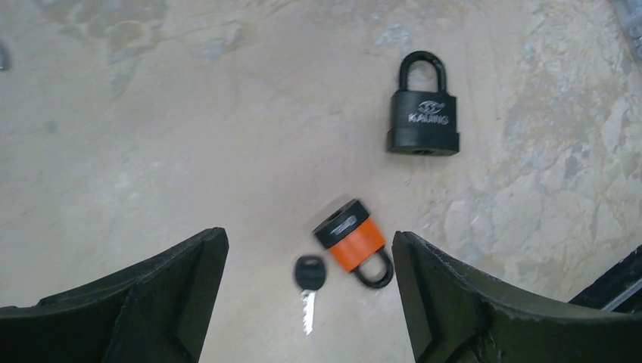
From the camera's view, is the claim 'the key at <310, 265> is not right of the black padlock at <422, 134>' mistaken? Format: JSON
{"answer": "no"}
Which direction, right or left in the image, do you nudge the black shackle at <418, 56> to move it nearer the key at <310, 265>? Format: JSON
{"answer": "left"}
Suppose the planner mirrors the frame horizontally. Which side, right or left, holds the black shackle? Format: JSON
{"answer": "left"}
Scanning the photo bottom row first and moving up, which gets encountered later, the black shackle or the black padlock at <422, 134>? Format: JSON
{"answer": "the black shackle"}
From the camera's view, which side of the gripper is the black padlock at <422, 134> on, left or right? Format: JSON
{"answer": "right"}
